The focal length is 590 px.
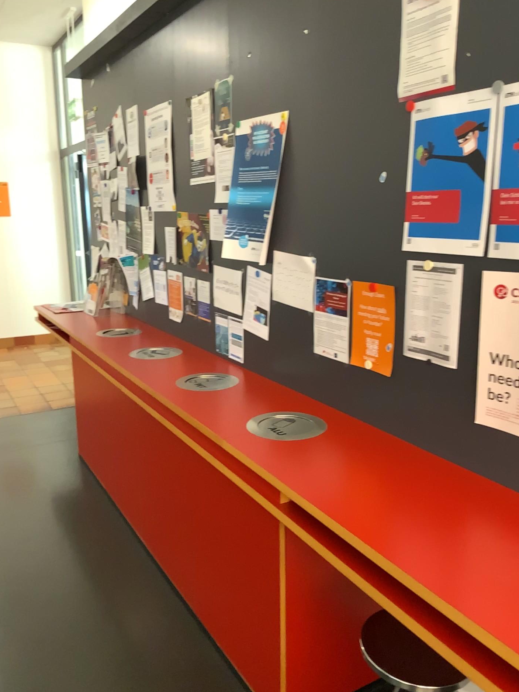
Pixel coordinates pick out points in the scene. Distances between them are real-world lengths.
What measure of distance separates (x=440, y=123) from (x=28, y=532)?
2701mm

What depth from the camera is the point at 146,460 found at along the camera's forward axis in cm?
266

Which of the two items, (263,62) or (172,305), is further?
(172,305)

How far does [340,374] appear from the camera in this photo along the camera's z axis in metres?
2.14

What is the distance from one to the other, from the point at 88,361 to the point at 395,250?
2.01 meters

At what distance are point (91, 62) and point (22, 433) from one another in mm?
2677

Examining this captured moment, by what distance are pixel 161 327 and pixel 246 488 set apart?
1.93 meters

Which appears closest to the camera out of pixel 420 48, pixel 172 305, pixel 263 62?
pixel 420 48

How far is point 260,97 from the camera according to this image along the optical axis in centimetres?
240

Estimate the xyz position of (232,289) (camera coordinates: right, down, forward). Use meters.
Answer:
(-0.13, -0.27, 2.78)

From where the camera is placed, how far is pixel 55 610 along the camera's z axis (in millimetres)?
2451

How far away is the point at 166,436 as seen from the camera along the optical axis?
94.0 inches

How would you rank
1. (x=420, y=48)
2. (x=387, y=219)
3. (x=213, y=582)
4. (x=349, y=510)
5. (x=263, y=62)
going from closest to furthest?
(x=349, y=510)
(x=420, y=48)
(x=387, y=219)
(x=213, y=582)
(x=263, y=62)

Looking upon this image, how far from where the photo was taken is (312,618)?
6.10 ft

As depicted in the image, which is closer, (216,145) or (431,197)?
(431,197)

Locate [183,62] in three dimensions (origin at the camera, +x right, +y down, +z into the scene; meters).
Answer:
(-0.39, -1.44, 2.98)

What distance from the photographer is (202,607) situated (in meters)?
2.28

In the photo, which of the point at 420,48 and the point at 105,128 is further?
the point at 105,128

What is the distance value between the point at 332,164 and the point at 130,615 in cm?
192

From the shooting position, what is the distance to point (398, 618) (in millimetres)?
1254

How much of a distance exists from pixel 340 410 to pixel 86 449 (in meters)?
2.11

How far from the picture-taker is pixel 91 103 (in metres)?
4.35

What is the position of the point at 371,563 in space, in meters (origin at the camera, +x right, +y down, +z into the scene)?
(0.25, 0.49, 1.34)
